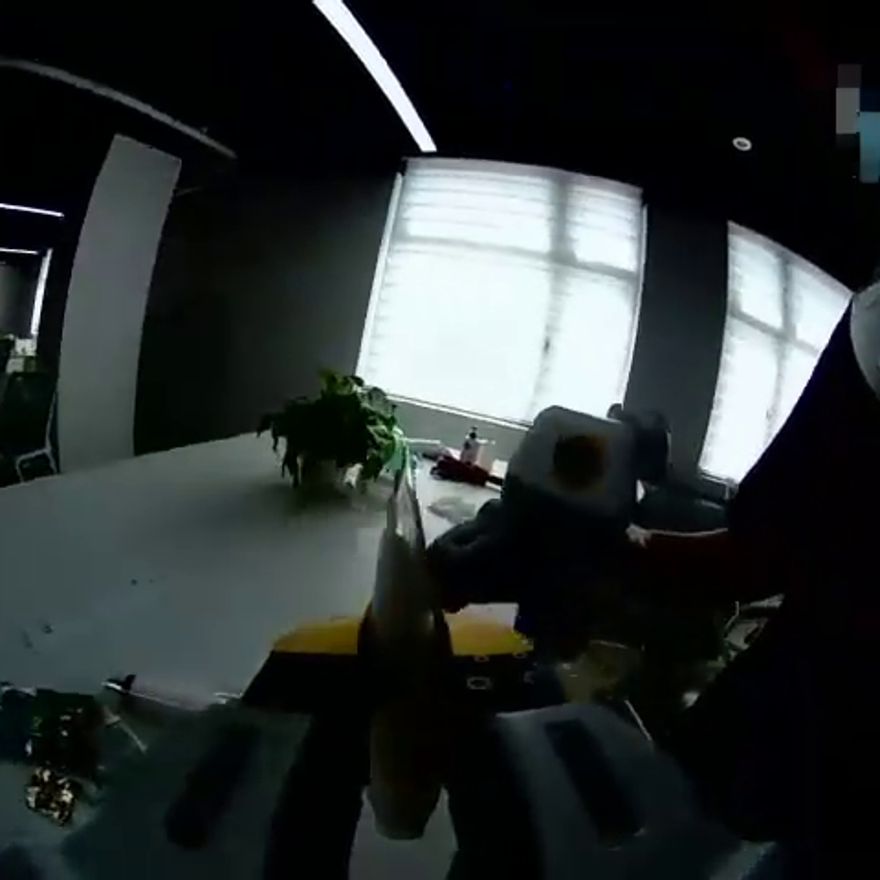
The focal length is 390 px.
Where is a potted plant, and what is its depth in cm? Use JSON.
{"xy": [343, 429], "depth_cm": 105.3}
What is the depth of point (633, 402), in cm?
207.7
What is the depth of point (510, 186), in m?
2.168
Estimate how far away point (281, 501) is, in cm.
100.1
